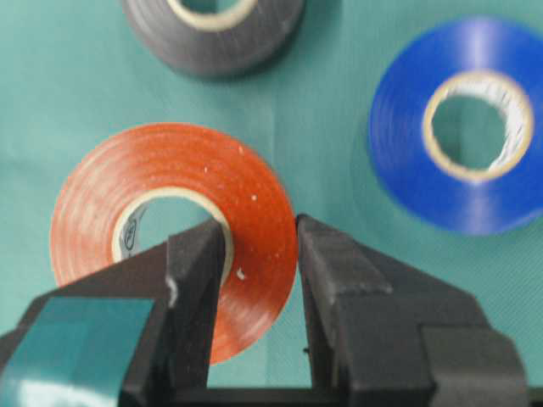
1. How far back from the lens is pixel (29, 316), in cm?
8.1cm
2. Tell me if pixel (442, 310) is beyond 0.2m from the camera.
no
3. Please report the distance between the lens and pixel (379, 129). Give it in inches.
7.8in
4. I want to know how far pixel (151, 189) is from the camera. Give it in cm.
14.9cm
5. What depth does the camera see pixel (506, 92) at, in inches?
7.6in
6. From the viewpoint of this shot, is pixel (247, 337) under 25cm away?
yes
